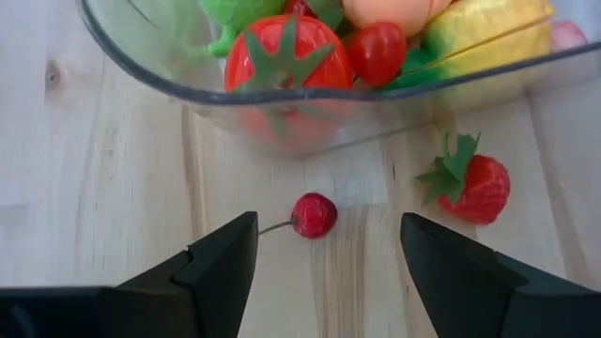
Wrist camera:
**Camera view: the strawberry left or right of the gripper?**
right

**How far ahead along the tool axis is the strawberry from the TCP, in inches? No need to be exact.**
1

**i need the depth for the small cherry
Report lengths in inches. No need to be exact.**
6

